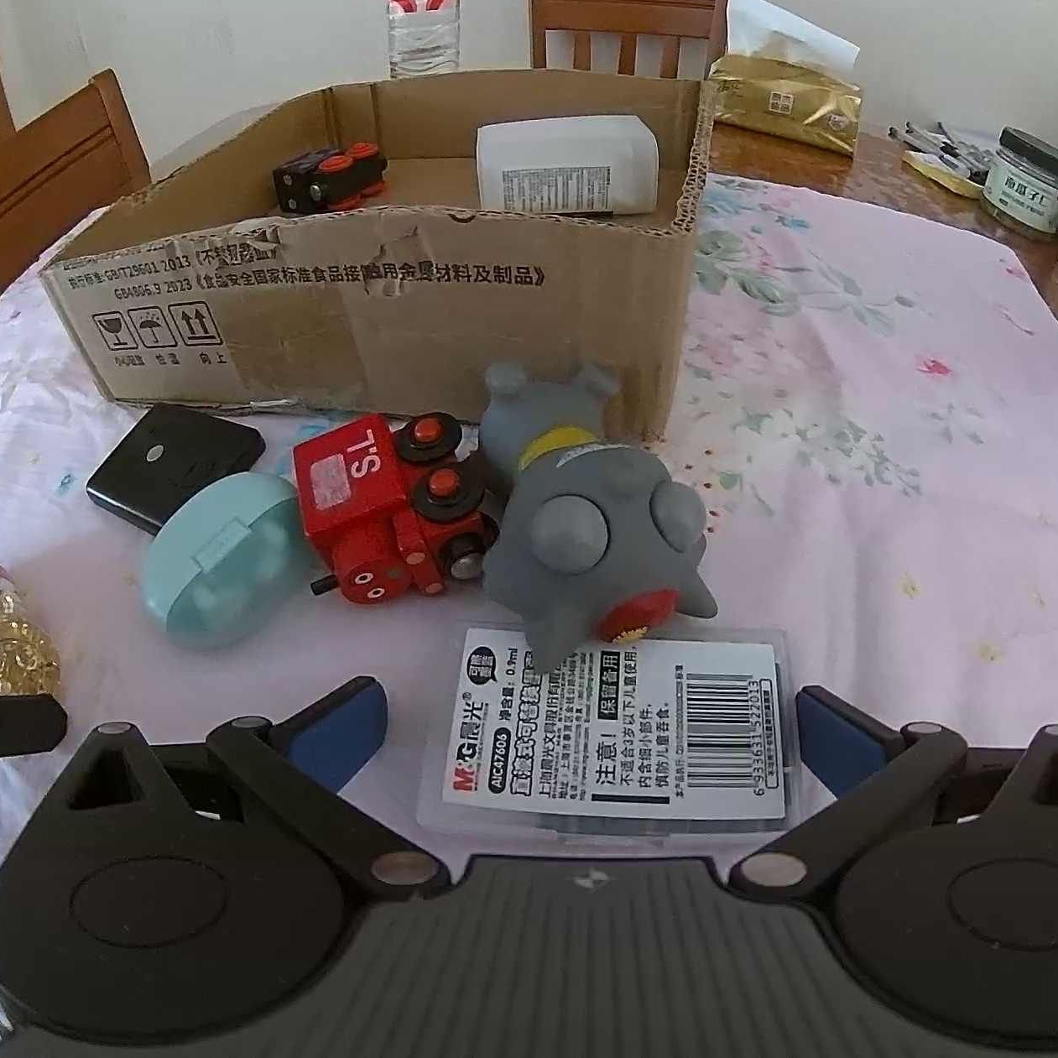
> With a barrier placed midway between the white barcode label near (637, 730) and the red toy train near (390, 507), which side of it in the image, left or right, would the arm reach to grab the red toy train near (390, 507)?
left
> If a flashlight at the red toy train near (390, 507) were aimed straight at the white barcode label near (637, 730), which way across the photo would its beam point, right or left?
right
